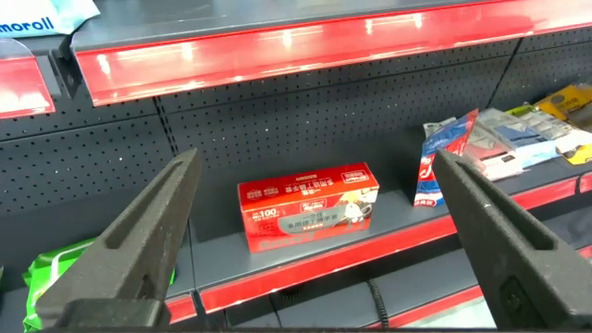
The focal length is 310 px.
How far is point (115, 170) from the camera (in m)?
0.681
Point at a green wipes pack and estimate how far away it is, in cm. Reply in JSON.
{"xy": [46, 272], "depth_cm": 50.1}
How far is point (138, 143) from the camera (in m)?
0.656
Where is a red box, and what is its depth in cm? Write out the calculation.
Pixel: (310, 205)
Opposite edges: (242, 219), (377, 194)
Span in pixels = √((377 - 242)² + (219 - 194)²) = 137 px
Actual span ≈ 23.7 cm
Distance from the camera = focal length · actual span / span in pixels = 310 · 23.7 / 137 = 53.6 cm
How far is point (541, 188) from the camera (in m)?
0.688
